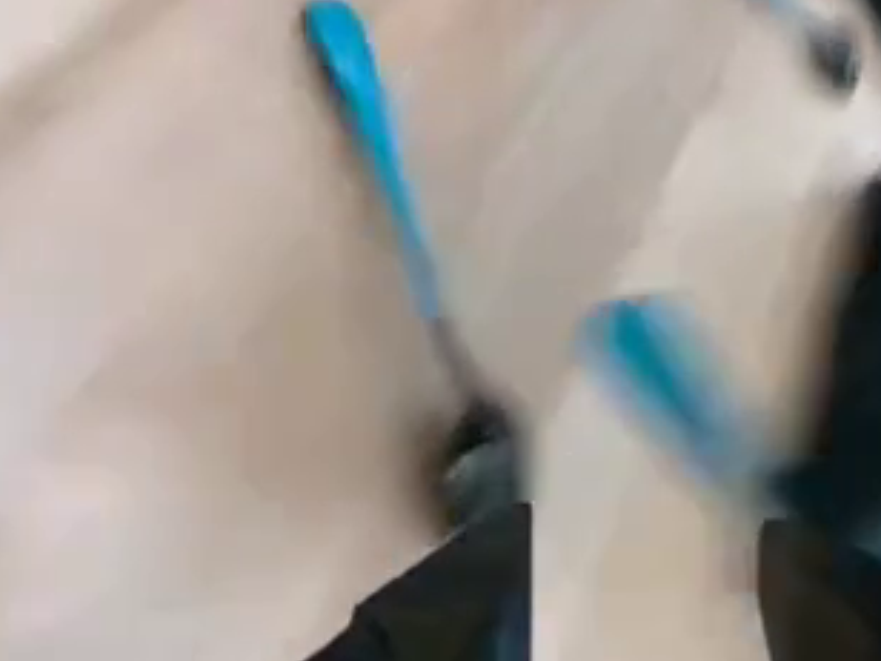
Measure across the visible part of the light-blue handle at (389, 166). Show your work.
Actual size ≈ 10.2 cm
Edges: (323, 0), (443, 300)
Size in pixels = √((443 - 323)² + (300 - 0)²) = 323 px
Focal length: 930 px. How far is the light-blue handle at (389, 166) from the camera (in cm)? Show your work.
Depth = focal length · actual size / size in pixels = 930 · 10.2 / 323 = 29.4 cm
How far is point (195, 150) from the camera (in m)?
0.260
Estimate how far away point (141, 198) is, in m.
0.248
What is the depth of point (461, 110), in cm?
33.3
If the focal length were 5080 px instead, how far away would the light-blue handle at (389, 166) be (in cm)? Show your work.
Depth = focal length · actual size / size in pixels = 5080 · 10.2 / 323 = 160.4 cm
